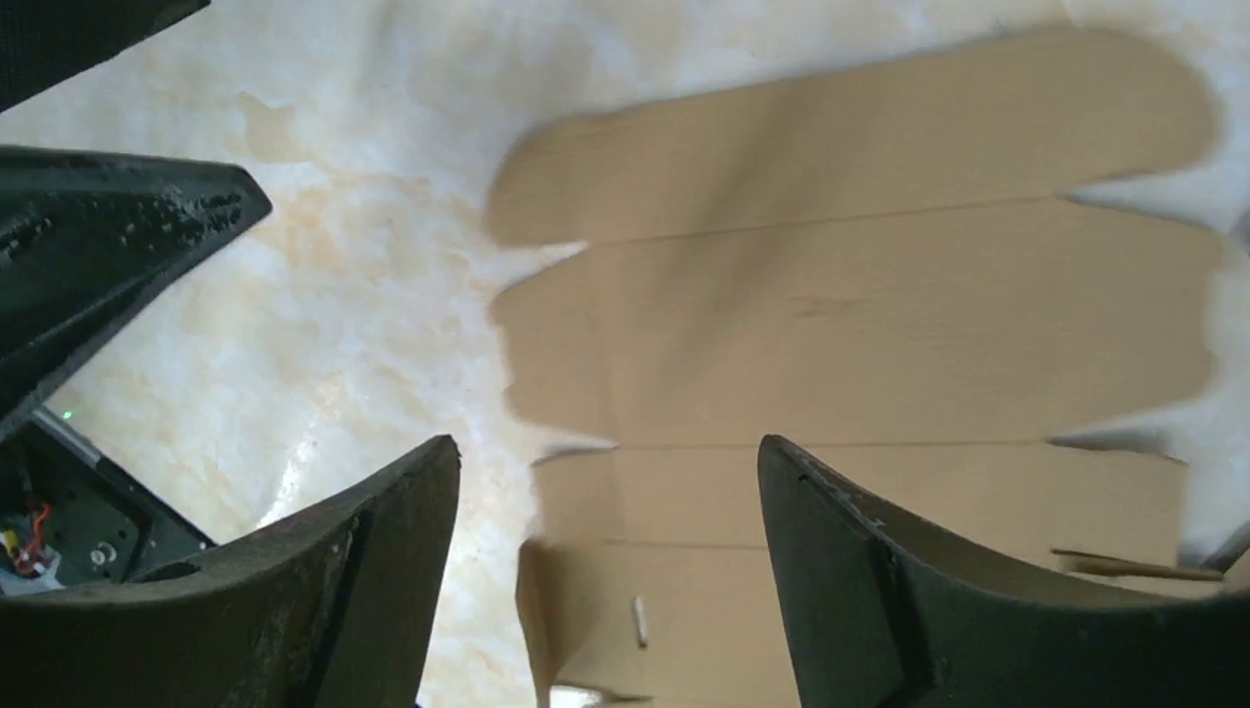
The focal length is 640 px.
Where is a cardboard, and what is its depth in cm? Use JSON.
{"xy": [843, 288], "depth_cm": 24.4}
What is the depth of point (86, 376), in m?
0.366
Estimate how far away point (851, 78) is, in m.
0.221
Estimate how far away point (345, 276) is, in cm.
29.9
